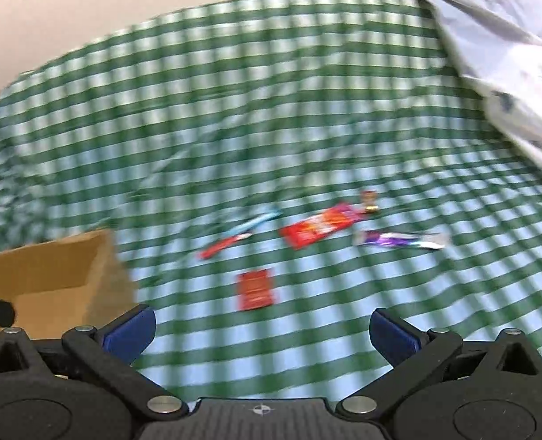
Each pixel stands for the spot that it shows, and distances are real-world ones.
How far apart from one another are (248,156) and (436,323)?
1.593ft

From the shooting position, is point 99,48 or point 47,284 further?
point 99,48

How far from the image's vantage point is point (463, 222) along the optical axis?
0.543m

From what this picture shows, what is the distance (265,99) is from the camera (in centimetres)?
67.5

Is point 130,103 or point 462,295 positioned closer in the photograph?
point 462,295

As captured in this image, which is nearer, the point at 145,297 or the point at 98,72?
the point at 145,297

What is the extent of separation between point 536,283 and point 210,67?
2.460ft

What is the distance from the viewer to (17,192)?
64.8 centimetres

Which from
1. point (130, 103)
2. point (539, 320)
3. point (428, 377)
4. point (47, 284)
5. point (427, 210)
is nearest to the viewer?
point (428, 377)

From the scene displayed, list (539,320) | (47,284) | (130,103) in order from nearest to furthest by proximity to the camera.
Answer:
(539,320) → (47,284) → (130,103)

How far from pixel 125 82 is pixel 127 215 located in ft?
0.985

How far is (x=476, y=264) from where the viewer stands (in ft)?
1.495

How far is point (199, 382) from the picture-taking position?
374 millimetres

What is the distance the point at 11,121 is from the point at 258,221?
2.235ft

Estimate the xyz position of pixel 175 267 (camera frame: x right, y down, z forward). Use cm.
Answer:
(-17.1, 8.4, 57.1)

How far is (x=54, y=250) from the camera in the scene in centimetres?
46.7

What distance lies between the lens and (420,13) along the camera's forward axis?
670mm

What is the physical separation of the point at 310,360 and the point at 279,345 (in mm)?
48

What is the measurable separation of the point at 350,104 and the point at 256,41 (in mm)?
254

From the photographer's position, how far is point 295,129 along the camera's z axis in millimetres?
695

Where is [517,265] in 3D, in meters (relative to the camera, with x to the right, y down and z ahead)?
(0.410, 0.070, 0.432)

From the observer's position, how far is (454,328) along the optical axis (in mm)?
369

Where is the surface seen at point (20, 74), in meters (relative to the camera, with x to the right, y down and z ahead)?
(-0.655, -0.393, 0.623)
